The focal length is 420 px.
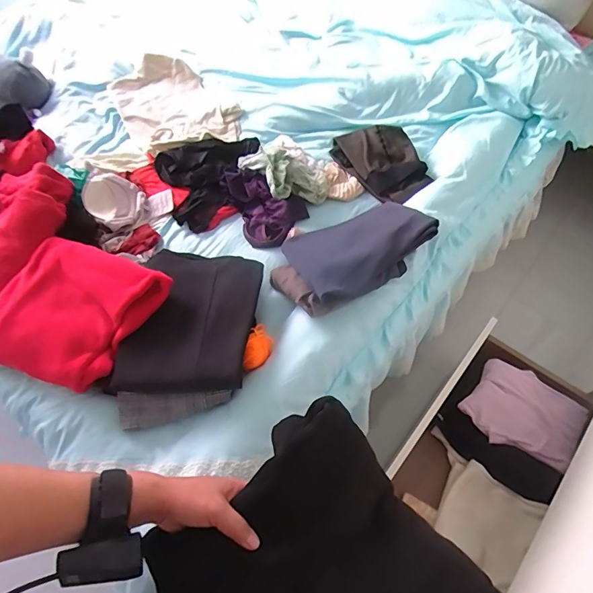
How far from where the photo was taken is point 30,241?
0.888 meters

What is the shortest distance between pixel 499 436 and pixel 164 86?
1.383 m

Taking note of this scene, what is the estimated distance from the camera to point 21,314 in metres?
0.791

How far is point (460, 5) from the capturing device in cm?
131.6

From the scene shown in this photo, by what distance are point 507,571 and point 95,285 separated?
3.789 ft

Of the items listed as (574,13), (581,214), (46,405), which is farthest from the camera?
(581,214)

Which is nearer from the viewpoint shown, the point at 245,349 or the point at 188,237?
the point at 245,349

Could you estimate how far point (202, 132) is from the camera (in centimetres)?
116.5

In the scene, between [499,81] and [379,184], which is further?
[499,81]

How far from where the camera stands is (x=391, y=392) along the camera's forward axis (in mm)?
1711

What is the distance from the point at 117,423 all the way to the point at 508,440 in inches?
36.77

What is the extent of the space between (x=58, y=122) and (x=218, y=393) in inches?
39.29

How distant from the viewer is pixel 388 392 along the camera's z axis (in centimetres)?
171.4

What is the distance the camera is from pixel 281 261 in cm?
95.0

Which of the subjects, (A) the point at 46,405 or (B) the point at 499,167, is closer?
(A) the point at 46,405

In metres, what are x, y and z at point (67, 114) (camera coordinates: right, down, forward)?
(-0.660, -0.525, 1.213)

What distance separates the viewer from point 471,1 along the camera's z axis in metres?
1.319

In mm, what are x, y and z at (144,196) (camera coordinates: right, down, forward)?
(-380, -249, 1049)

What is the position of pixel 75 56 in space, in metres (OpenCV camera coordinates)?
(-0.759, -0.824, 1.445)

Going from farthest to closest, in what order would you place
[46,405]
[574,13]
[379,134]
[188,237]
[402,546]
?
[574,13] → [379,134] → [188,237] → [46,405] → [402,546]

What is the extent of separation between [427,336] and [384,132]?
57.3cm

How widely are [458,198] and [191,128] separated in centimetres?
74.9

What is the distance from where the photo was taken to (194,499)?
16.41 inches
